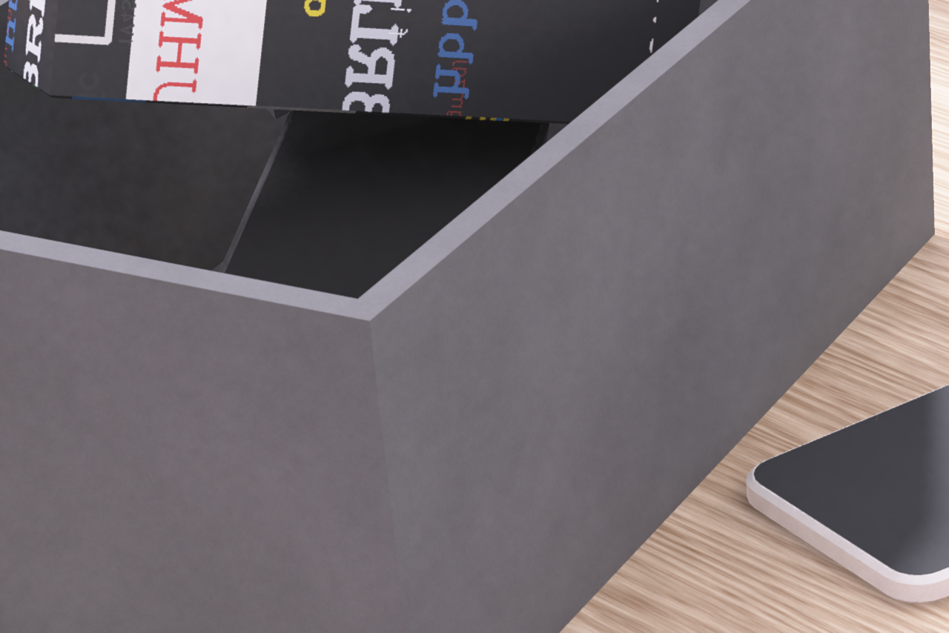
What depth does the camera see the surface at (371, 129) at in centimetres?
Roughly 91.8 cm.
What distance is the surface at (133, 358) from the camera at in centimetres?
Roughly 76.1 cm.
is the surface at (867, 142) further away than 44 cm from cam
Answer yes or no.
Yes.
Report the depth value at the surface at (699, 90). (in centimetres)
Roughly 84.2 cm.
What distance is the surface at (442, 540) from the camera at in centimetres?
Roughly 76.4 cm.
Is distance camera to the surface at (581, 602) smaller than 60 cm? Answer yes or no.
No.
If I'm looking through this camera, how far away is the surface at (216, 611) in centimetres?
Roughly 78.4 cm.
